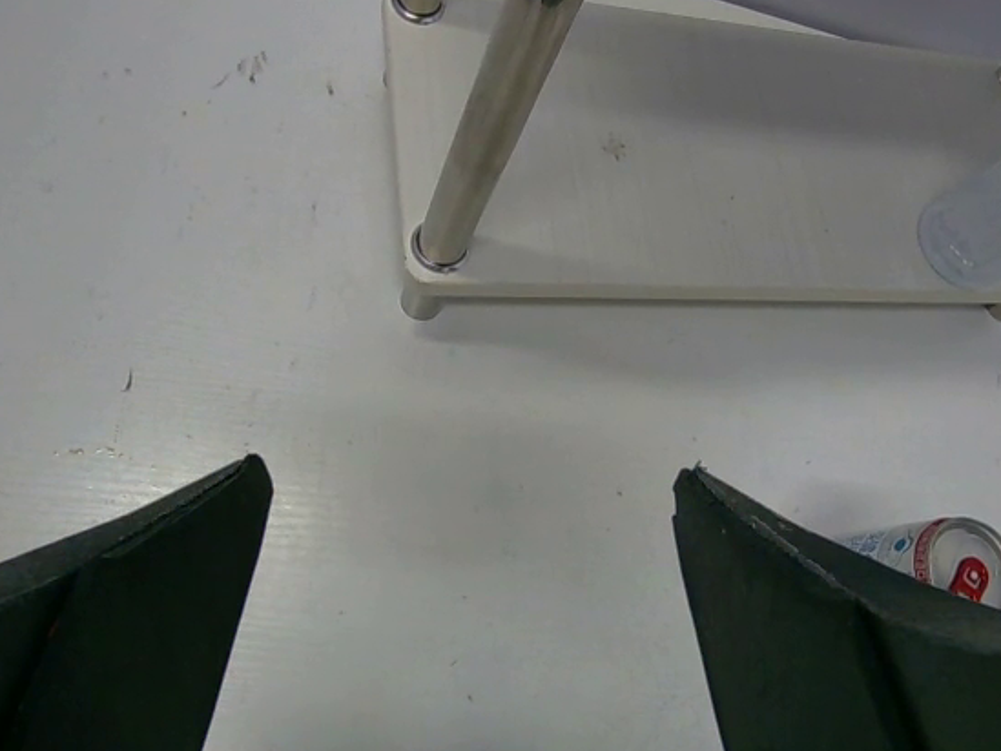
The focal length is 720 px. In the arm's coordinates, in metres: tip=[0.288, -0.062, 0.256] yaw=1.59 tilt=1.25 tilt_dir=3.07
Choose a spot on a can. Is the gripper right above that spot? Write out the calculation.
Can: pixel (949, 562)
Where the gripper would land: (355, 584)
Error right in the picture: about 0.246 m
Error up in the picture: about 0.007 m
Picture right, in the arm's axes = (cos(yaw), sin(yaw)) = (cos(1.59), sin(1.59)) = (-0.019, 1.000)
Picture up, in the arm's axes = (-sin(yaw), cos(yaw)) = (-1.000, -0.019)
Move = error right * picture right + error up * picture up = 0.246 * (-0.019, 1.000) + 0.007 * (-1.000, -0.019) = (-0.012, 0.246) m
New position = tip + move = (0.288, -0.062) + (-0.012, 0.246) = (0.276, 0.184) m
Length of the move = sqrt((-0.012)^2 + 0.246^2) = 0.246 m
Lined up (within 0.02 m)? 0.246 >= 0.02, so no
